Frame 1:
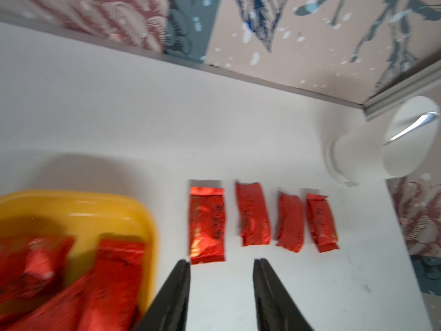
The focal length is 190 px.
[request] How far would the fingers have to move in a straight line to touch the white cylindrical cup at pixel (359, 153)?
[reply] ~39.8 centimeters
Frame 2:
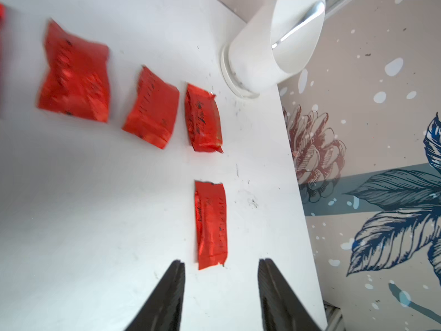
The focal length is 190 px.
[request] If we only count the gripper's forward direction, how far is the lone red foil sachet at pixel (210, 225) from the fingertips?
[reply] ~12.9 centimeters
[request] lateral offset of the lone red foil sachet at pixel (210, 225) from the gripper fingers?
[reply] left 1.8 centimeters
